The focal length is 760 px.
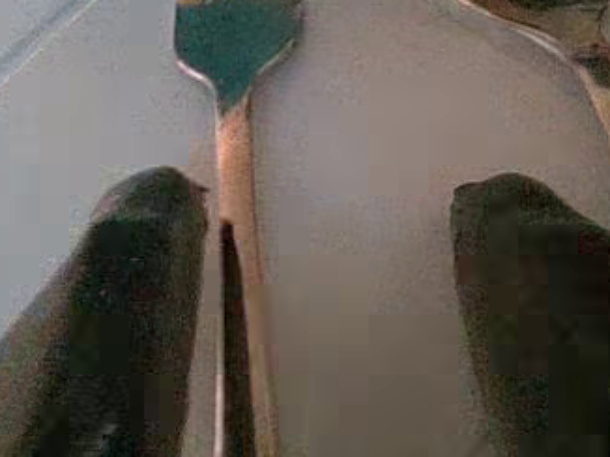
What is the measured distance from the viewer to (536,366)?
81mm

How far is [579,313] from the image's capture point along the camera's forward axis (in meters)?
0.078

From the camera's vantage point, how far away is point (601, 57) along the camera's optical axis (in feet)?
0.348

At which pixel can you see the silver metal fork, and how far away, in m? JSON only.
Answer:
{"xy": [232, 32], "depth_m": 0.119}

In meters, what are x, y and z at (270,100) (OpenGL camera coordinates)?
(-0.005, 0.019, -0.112)

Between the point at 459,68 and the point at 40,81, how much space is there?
6.9 centimetres

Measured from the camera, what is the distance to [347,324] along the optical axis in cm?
9.5

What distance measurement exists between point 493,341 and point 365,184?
27mm

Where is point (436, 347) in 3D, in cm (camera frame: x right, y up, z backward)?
(1.5, -1.4, -9.1)

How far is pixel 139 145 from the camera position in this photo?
0.369 ft

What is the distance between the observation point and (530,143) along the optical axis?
10.2cm

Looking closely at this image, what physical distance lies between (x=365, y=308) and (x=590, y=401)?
30mm

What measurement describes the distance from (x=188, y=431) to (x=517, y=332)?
0.130 feet

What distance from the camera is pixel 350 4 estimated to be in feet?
0.389

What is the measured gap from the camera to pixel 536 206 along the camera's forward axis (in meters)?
0.099

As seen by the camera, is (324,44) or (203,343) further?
(324,44)

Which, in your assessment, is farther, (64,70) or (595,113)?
(64,70)
